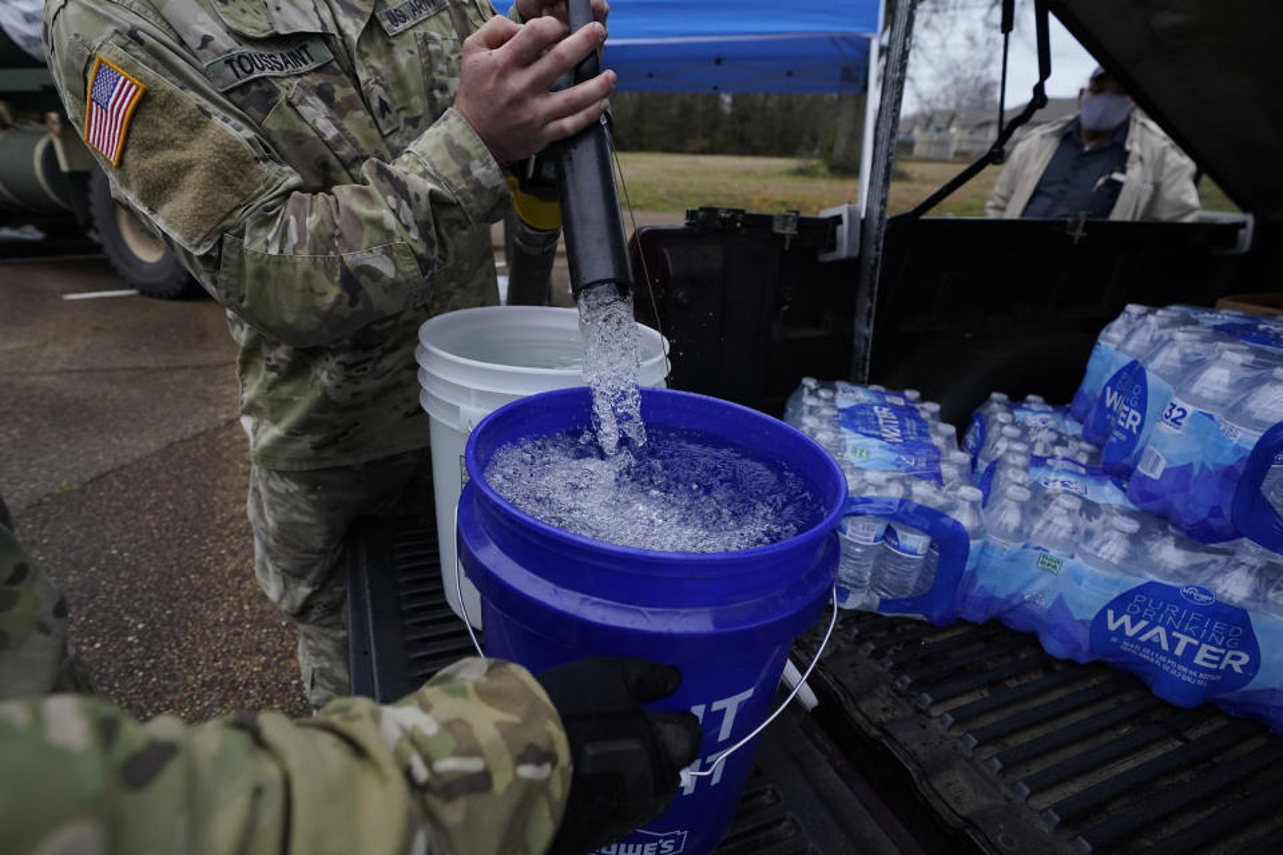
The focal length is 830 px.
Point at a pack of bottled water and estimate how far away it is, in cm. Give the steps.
Position in the image: (894, 497)
Endpoints: (854, 385), (942, 623)
Apparent size = √((942 - 854)² + (623 - 385)²) = 254 px
Actual size ≈ 32.3 cm
Distance = focal length × actual size / apparent size = 830 × 32.3 / 254 = 105.5 cm
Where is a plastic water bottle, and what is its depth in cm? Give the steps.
Position in the image: (865, 533)
Endpoints: (851, 604), (882, 472)
Apparent size = √((882 - 851)² + (604 - 472)²) = 136 px
Actual size ≈ 17.1 cm
Distance = focal length × actual size / apparent size = 830 × 17.1 / 136 = 104.4 cm
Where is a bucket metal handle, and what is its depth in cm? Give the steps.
Position in the image: (729, 751)
Endpoints: (459, 607), (790, 703)
Apparent size = √((790 - 459)² + (703 - 607)²) = 345 px
Actual size ≈ 26.0 cm
Distance = focal length × actual size / apparent size = 830 × 26.0 / 345 = 62.6 cm
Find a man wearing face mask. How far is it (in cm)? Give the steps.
Position in the image: (1097, 166)
Endpoints: (999, 177), (1191, 160)
Apparent size = √((1191 - 999)² + (177 - 160)²) = 193 px
Actual size ≈ 52.1 cm
Distance = focal length × actual size / apparent size = 830 × 52.1 / 193 = 224.1 cm
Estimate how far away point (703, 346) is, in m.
1.210
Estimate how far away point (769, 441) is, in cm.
73.1
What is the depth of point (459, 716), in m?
0.496
